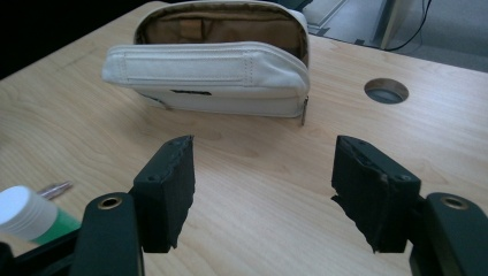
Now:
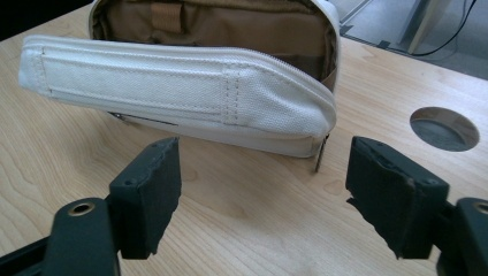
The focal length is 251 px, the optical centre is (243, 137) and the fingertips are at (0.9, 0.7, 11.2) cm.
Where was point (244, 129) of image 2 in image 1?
[255, 88]
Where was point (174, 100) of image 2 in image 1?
[214, 75]
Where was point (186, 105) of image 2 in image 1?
[221, 77]
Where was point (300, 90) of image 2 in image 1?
[287, 62]
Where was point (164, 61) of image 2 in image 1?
[207, 52]
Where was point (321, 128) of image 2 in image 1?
[300, 83]
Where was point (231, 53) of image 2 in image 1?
[246, 44]
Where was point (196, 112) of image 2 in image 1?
[227, 80]
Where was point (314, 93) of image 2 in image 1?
[295, 64]
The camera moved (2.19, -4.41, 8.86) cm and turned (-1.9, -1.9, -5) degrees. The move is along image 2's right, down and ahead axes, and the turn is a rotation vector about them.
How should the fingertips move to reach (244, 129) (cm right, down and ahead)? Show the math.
Same point in image 1: (255, 88)
Lens distortion: small
Corrected for the turn = (255, 88) rotated by (1.9, 1.9, 5) degrees = (268, 81)
Shift in y = 81 - 129 = -48 px
Pixels from centre = 81 - 137 = -56 px
Depth = (focal length × move down - pixels from centre × move ahead) / shift = (251 × (-4.41) - (-56) × 8.86) / (-48) = (-1106.91 - (-496.16)) / (-48) = -610.75 / (-48) = 12.7 cm
Right of the camera = (x - centre x) × depth / focal length = (244 - 243) × 12.7 / 251 = 0.1 cm
Down from the camera = (y - centre y) × depth / focal length = (129 - 137) × 12.7 / 251 = -0.4 cm
Offset = (right, down, depth) - fingertips = (0.1, -0.4, 12.7) - (0.9, 0.7, 11.2) = (-0.8, -1.1, 1.5) cm
If I closed now, would that point be between the fingertips? no
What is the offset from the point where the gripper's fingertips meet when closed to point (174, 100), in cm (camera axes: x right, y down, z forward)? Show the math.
Same point in image 1: (214, 75)
Lens distortion: small
Corrected for the turn = (214, 75) rotated by (1.9, 1.9, 5) degrees = (228, 64)
Shift in x = 228 - 174 = 54 px
Pixels from centre = 228 - 243 = -15 px
Depth = (focal length × move right - pixels from centre × move ahead) / shift = (251 × 2.19 - (-15) × 8.86) / 54 = (549.69 - (-132.9)) / 54 = 682.59 / 54 = 12.6 cm
Right of the camera = (x - centre x) × depth / focal length = (174 - 243) × 12.6 / 251 = -3.5 cm
Down from the camera = (y - centre y) × depth / focal length = (100 - 137) × 12.6 / 251 = -1.9 cm
Offset = (right, down, depth) - fingertips = (-3.5, -1.9, 12.6) - (0.9, 0.7, 11.2) = (-4.4, -2.6, 1.4) cm
If I closed now, would that point be between the fingertips? no
